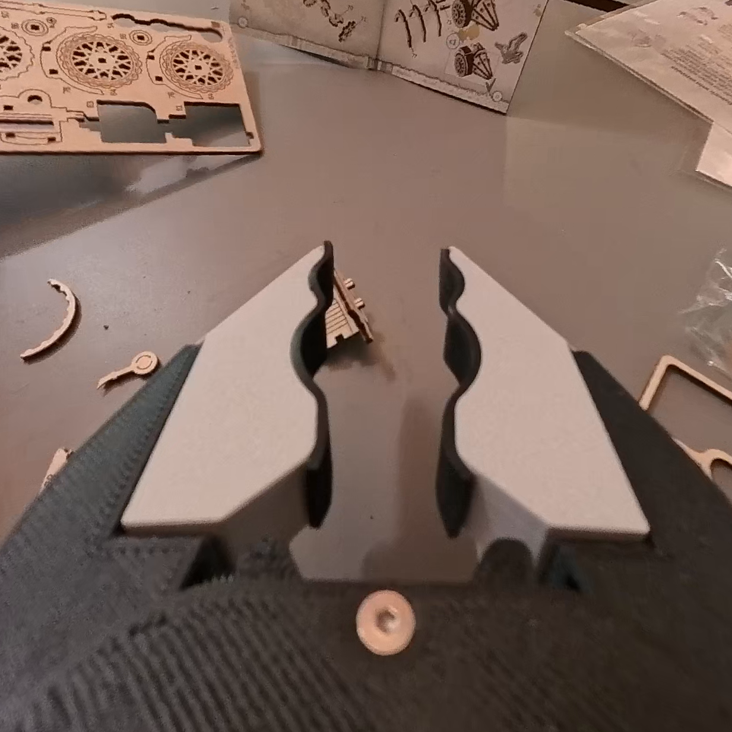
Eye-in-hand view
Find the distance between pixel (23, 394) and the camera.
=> 0.182 m.
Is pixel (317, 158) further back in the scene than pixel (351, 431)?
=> Yes.
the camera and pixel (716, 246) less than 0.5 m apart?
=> Yes.
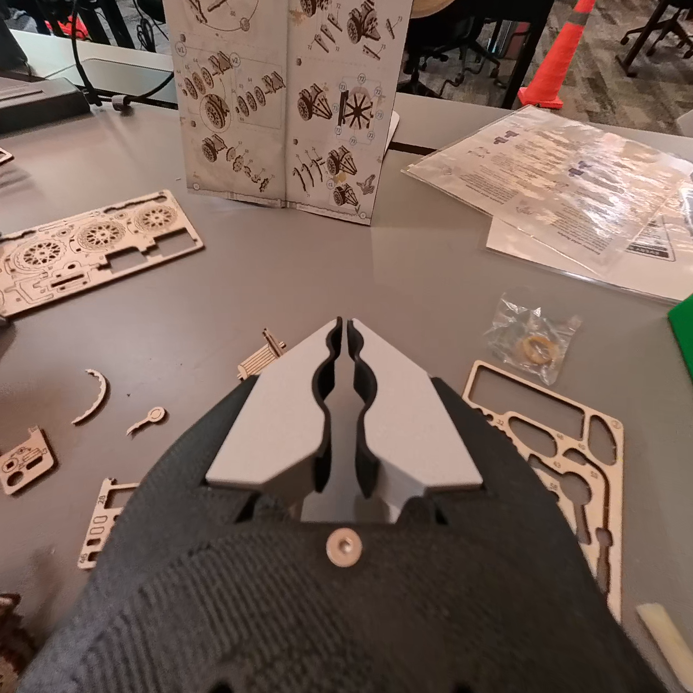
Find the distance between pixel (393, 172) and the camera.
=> 0.321 m.
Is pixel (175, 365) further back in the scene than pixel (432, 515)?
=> Yes.
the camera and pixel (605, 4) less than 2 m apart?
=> No.
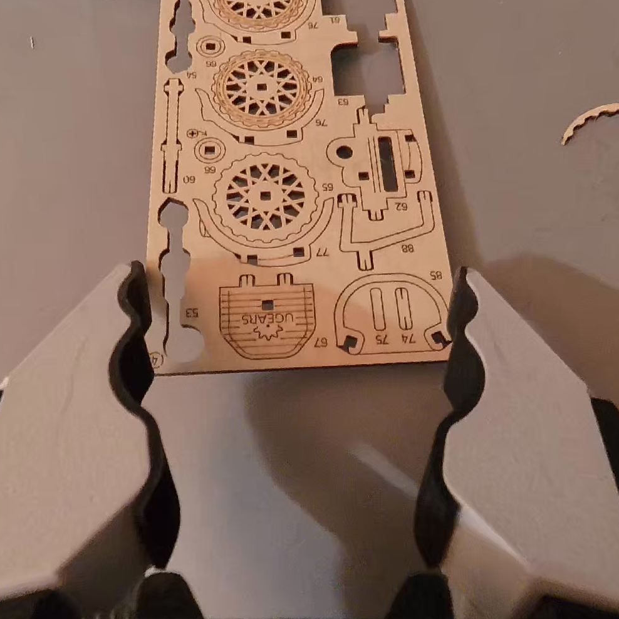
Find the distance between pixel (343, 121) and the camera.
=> 0.170 m.
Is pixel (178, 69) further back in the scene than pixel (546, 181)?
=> Yes.
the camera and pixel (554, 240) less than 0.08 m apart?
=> No.
